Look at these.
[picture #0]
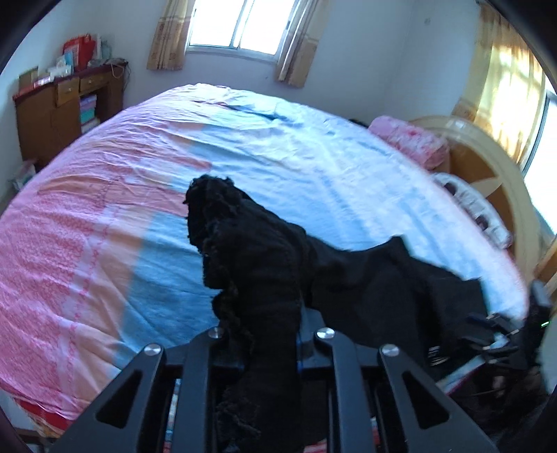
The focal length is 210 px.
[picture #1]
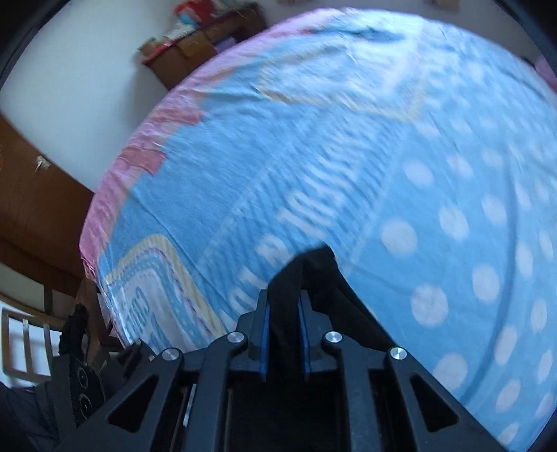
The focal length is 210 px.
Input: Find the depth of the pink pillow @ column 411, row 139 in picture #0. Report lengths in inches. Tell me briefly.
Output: Depth: 42.3 inches.
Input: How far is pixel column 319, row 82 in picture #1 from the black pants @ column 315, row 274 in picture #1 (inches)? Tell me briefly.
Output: Roughly 11.8 inches.
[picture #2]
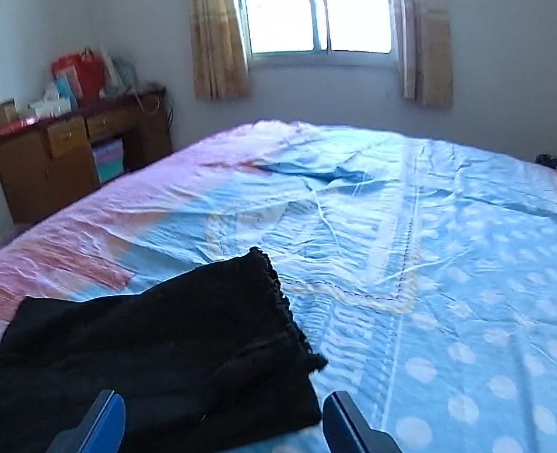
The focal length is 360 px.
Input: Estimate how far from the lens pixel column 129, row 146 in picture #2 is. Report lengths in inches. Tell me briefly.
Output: 87.0 inches, roughly.
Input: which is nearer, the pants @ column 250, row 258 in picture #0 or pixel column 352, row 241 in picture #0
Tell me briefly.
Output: It looks like the pants @ column 250, row 258 in picture #0 is nearer.
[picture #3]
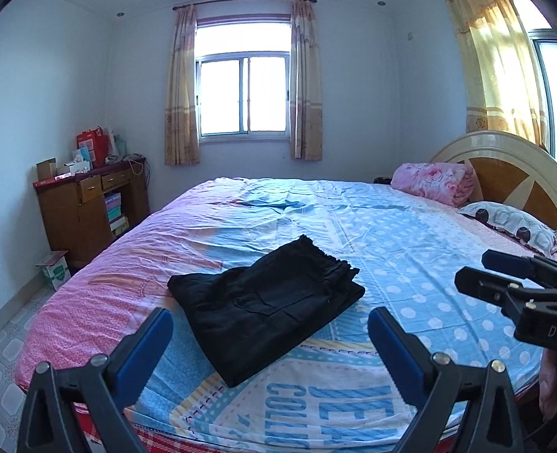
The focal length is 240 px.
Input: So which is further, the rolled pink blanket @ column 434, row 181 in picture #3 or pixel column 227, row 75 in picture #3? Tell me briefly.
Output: Pixel column 227, row 75 in picture #3.
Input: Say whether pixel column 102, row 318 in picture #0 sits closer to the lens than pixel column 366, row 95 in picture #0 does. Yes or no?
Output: yes
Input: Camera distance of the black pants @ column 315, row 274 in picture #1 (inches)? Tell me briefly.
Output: It's about 5.3 inches away.
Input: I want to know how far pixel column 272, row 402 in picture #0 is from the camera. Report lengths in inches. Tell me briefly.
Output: Close to 2.5 inches.
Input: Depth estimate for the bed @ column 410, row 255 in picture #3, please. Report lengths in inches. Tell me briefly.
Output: 21.8 inches.
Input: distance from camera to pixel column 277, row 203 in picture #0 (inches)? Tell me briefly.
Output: Its depth is about 12.3 inches.
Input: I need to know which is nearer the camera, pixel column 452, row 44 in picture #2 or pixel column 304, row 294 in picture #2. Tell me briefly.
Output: Pixel column 304, row 294 in picture #2, it seems.
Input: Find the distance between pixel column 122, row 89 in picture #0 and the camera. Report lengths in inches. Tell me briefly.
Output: Looks like 53.4 inches.
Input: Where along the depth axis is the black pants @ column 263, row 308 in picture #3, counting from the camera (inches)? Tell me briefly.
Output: It's about 13.0 inches away.
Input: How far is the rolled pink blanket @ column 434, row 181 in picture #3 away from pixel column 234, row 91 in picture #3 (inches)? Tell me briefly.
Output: approx 81.9 inches
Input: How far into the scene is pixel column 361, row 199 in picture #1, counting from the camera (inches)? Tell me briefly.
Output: Around 6.7 inches.
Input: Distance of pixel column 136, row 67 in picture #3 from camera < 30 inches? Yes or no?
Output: no
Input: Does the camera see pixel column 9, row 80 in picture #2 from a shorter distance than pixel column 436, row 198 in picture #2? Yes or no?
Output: no
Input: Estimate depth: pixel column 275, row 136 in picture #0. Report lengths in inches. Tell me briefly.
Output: The camera is 20.8 inches from pixel column 275, row 136 in picture #0.
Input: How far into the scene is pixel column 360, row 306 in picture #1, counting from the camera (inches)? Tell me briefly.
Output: Its depth is about 5.3 inches.
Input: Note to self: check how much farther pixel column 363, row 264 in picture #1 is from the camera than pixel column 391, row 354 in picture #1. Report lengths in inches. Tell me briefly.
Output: Depth difference is 3.4 inches.
